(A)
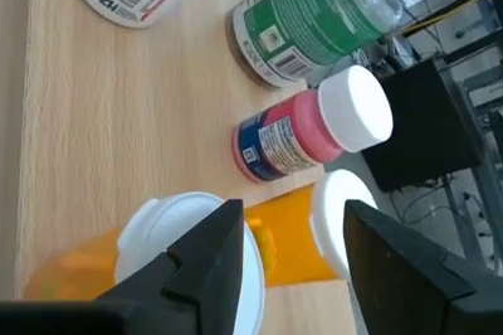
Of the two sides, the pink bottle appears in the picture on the right.
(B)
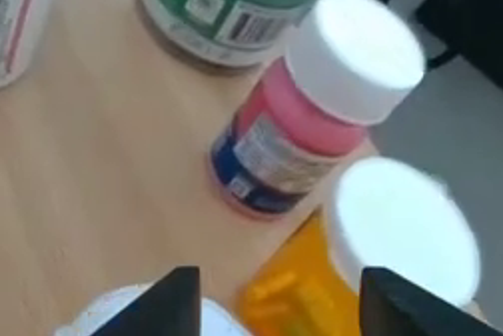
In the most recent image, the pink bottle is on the right.
